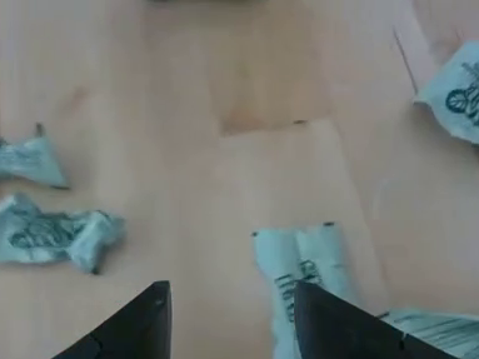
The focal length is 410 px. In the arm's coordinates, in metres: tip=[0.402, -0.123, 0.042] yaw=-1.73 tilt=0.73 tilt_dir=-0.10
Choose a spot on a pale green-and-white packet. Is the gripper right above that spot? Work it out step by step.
Pale green-and-white packet: at (464, 94)
Going straight down, the gripper lands at: (232, 317)
Gap right in the picture ≈ 0.084 m
Gap up in the picture ≈ 0.074 m
Picture right, in the arm's axes = (cos(yaw), sin(yaw)) = (cos(-1.73), sin(-1.73)) = (-0.159, -0.987)
Picture up, in the arm's axes = (-sin(yaw), cos(yaw)) = (0.987, -0.159)
Move = gap right · picture right + gap up · picture up = 0.084 · (-0.159, -0.987) + 0.074 · (0.987, -0.159) = (0.060, -0.095) m
New position = tip + move = (0.402, -0.123) + (0.060, -0.095) = (0.462, -0.218) m
Length of the move = √(0.060² + (-0.095)²) = 0.112 m
Lined up (within 0.02 m)? 0.112 ≥ 0.02, so no
